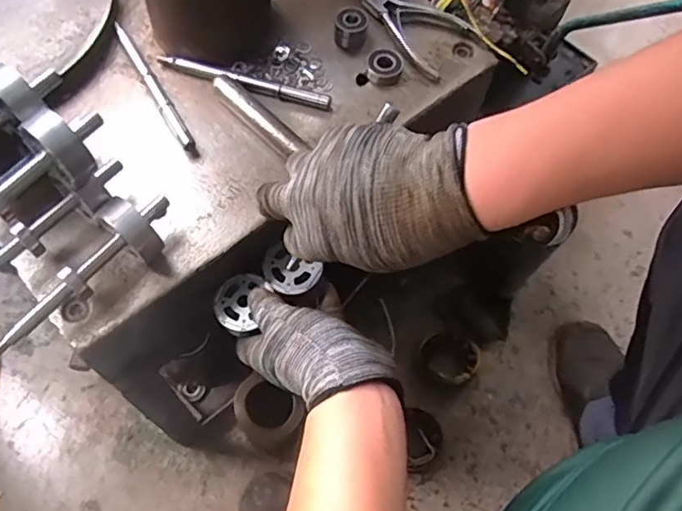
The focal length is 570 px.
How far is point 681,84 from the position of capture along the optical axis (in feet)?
1.05

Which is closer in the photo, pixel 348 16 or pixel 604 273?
pixel 348 16

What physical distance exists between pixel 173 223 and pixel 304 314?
0.459 ft

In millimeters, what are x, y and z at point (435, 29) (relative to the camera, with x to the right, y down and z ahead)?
(89, -215, 575)

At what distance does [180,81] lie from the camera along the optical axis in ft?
1.72

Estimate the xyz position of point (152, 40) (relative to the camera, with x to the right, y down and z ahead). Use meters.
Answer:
(-0.180, -0.203, 0.547)

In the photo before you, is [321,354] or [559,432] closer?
[321,354]

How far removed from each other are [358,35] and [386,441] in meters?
0.38

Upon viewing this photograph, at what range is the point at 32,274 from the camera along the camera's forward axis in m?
0.43

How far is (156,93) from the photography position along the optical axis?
1.662ft

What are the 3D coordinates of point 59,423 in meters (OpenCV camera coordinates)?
(-0.414, 0.247, 0.792)

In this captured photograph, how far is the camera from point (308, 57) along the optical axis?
552mm

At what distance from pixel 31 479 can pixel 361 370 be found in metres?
0.63

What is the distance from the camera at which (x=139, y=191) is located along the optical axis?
0.48 meters

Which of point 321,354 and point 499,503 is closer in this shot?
point 321,354

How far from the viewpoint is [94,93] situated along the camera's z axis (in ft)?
1.69

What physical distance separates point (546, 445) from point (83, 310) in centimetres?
68.8

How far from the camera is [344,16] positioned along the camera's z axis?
549 mm

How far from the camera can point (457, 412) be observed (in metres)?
0.84

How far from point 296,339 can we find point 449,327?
518 mm

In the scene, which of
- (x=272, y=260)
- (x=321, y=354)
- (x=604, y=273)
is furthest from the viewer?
(x=604, y=273)

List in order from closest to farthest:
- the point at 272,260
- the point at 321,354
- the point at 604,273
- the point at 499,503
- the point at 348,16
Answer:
the point at 321,354, the point at 272,260, the point at 348,16, the point at 499,503, the point at 604,273

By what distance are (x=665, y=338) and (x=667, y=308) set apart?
0.03m
